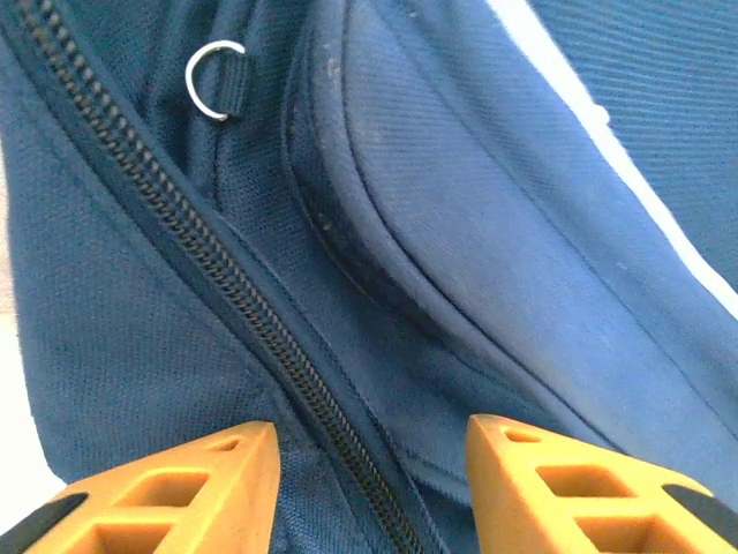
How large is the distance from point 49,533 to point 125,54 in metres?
0.069

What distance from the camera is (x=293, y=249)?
8.6 cm

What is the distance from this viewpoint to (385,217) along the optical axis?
0.080m

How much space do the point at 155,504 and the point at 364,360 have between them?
0.045 m

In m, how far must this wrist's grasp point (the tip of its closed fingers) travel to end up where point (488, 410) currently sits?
0.027

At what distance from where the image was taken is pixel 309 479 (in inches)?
3.54

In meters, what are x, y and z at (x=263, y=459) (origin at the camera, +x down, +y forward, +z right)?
(0.035, 0.084, -0.019)

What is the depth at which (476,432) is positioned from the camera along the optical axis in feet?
0.286

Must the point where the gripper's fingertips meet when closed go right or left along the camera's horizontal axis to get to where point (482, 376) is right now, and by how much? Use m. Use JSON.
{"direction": "right", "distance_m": 0.025}

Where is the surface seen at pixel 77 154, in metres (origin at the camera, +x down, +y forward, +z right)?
(-0.018, 0.068, -0.044)

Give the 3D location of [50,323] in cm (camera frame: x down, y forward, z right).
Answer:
(0.8, 7.5, -5.3)

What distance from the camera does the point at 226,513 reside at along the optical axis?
0.065 m

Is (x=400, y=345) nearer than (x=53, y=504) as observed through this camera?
No

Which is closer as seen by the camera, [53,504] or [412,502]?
[53,504]

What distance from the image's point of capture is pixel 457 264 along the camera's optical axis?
0.087m

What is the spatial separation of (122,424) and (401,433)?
0.180 feet

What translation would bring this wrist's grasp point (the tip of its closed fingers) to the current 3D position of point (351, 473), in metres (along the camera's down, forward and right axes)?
(0.005, -0.005, -0.003)

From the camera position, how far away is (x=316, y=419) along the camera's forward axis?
85 mm

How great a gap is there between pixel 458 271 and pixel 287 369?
0.037 m

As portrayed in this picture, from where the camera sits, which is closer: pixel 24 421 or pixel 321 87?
pixel 321 87

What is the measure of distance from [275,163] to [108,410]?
0.054 m

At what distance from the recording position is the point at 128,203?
0.071 m

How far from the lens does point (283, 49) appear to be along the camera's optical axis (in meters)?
0.076

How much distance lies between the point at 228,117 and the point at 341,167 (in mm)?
21
